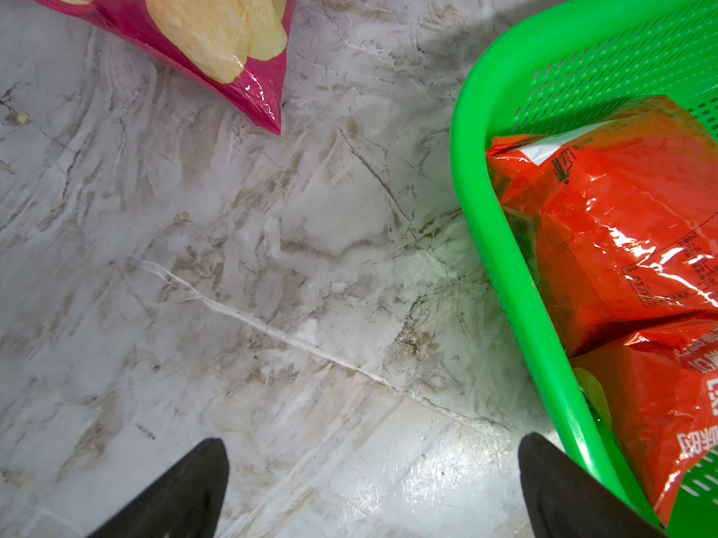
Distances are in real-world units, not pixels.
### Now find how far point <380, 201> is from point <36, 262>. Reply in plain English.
Point <36, 262> and point <380, 201> are 10.3 inches apart.

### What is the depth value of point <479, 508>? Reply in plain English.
The depth of point <479, 508> is 8.0 inches.

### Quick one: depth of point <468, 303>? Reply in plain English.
The estimated depth of point <468, 303> from the camera is 8.8 inches.

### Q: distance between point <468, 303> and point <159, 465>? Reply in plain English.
The straight-line distance between point <468, 303> and point <159, 465> is 9.7 inches.

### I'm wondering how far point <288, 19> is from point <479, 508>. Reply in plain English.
A string stretched from point <479, 508> to point <288, 19> would measure 13.9 inches.

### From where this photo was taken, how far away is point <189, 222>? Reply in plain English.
The scene depth at point <189, 222> is 9.3 inches.

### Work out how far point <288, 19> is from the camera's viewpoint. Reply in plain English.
The depth of point <288, 19> is 8.9 inches.

